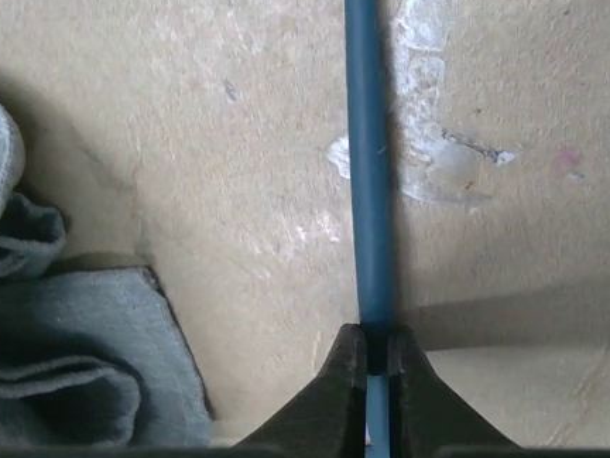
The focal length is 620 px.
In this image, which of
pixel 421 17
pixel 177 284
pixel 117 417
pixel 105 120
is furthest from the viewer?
pixel 117 417

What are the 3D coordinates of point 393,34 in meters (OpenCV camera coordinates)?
(0.016, -0.035, 0.112)

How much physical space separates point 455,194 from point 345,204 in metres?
0.03

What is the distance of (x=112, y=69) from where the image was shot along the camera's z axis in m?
0.14

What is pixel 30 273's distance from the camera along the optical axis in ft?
0.59

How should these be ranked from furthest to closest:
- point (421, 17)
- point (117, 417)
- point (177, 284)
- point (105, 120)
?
point (117, 417)
point (177, 284)
point (105, 120)
point (421, 17)

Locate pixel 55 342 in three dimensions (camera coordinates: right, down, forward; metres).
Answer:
(-0.074, 0.035, 0.192)

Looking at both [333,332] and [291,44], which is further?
[333,332]

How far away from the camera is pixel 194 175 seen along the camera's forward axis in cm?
14.9

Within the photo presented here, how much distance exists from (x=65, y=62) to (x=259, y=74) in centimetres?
4.8

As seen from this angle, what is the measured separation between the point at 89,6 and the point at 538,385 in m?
0.13

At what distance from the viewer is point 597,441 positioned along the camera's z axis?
0.14m

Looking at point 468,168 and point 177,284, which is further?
point 177,284

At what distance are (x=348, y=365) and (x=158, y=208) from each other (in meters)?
0.07

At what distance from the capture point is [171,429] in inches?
7.92

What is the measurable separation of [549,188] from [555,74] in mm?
22

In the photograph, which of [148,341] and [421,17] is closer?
[421,17]

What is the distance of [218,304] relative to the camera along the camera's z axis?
16.9 cm

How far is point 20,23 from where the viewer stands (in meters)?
0.15

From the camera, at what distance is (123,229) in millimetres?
168

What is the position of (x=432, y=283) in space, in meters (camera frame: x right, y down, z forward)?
(0.029, 0.012, 0.136)

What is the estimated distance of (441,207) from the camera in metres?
0.13

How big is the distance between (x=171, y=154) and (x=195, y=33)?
0.100 feet
